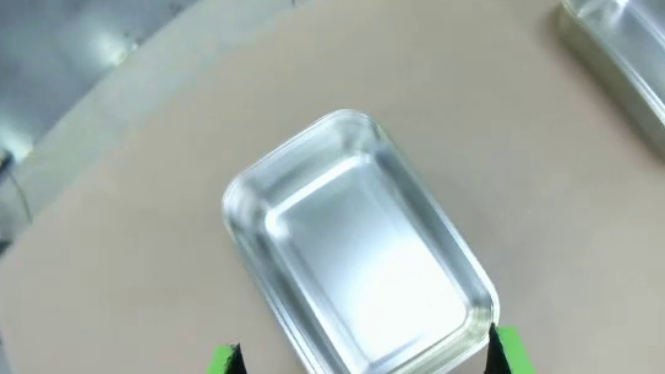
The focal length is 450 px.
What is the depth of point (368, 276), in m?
0.334
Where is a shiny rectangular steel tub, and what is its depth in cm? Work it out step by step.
Location: (382, 299)
Edge pixels: (277, 316), (440, 207)
Size in pixels = √((440 − 277)² + (316 − 207)²) = 196 px
Real size ≈ 12.9 cm
Distance = focal length × real size ÷ size in pixels = 450 × 12.9 ÷ 196 = 29.6 cm
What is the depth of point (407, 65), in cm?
36.6
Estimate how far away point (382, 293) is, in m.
0.330
